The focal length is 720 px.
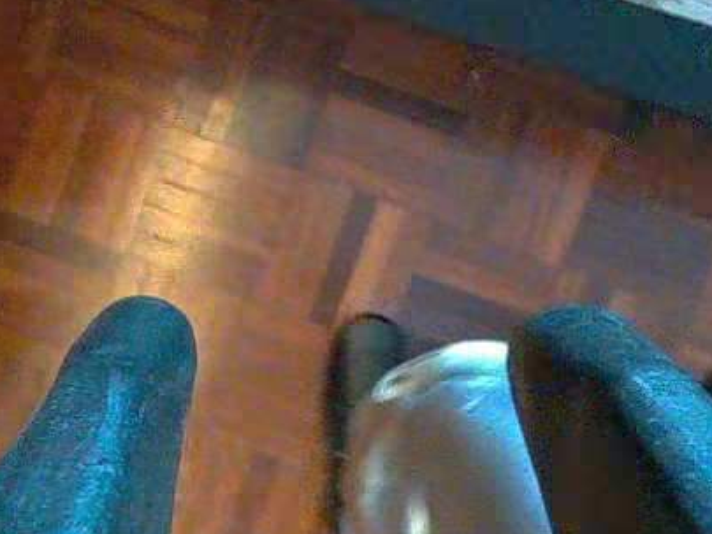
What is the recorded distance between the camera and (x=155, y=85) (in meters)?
0.66

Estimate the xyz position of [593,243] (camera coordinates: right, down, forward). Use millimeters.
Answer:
(216, -21, 669)

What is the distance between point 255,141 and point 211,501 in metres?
0.35

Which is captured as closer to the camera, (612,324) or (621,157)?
(612,324)

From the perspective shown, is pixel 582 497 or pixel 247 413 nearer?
pixel 582 497

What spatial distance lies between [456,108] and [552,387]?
59.6cm

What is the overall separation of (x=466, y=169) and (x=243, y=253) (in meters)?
0.22

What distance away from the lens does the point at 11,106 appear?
2.136 feet

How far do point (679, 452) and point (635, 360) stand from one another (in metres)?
0.01

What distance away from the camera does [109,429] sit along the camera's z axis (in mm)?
64

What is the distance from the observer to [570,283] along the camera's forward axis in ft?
2.19

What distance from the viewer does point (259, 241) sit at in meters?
0.66

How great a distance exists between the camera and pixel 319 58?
0.66 meters

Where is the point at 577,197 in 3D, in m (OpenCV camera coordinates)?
(0.201, -0.063, 0.669)

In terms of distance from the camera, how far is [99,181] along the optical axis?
2.146 ft

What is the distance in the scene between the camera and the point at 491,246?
2.189 feet

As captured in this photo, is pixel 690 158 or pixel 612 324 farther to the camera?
pixel 690 158
